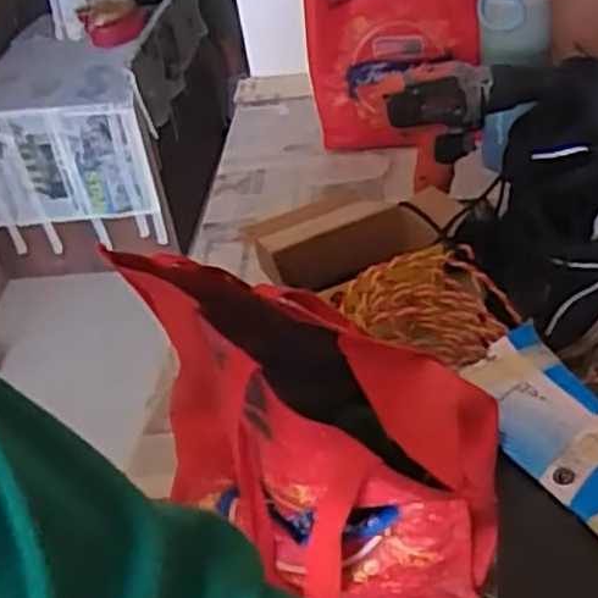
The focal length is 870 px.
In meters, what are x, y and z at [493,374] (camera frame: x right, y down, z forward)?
(0.149, 0.057, 0.654)

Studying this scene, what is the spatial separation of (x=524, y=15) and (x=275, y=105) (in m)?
0.485

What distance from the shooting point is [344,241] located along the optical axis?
33.35 inches

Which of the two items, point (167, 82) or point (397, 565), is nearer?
point (397, 565)

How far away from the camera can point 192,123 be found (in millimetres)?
2427

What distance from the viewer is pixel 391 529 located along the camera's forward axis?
0.550 m

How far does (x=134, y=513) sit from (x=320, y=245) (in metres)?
0.595

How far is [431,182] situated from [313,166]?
0.940 feet

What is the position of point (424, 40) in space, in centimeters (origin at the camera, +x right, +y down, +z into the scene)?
(15.9, -32.9, 108.4)

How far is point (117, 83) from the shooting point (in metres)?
2.038

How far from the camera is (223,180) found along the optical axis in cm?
116.2

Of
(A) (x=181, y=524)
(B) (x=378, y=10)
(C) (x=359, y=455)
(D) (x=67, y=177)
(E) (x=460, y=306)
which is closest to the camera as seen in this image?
(A) (x=181, y=524)

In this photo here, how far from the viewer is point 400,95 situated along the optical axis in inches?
32.85

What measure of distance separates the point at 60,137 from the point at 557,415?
1703mm

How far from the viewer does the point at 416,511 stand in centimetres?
54.6

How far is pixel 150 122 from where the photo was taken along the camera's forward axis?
2.068 meters

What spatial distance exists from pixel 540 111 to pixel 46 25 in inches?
75.71

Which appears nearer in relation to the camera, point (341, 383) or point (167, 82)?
point (341, 383)

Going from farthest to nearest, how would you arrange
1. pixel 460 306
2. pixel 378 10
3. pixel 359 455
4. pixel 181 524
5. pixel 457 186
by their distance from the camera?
pixel 378 10 > pixel 457 186 > pixel 460 306 > pixel 359 455 > pixel 181 524

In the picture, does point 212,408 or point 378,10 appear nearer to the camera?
point 212,408

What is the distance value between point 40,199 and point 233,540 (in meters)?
2.018

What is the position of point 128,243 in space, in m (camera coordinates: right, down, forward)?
(-0.429, -0.145, 2.299)

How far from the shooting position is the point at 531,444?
1.941 ft
